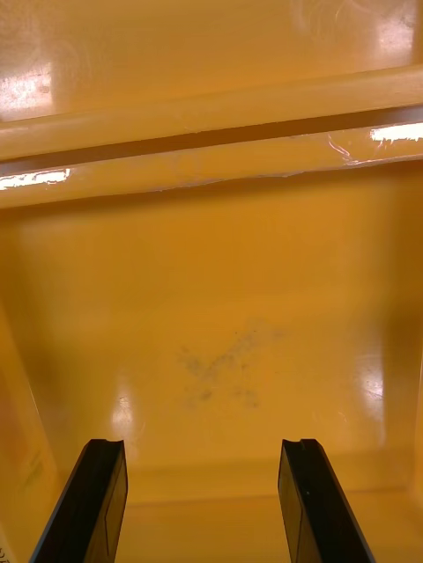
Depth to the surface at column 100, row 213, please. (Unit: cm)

Approximately 22.7 cm.

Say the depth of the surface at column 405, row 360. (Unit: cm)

Maybe 25.4 cm.

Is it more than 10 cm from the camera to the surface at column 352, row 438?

Yes

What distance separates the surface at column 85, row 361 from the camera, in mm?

The depth is 262 mm.

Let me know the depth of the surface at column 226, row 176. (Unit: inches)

Around 6.1 in.

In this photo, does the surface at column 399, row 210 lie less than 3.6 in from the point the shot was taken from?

No

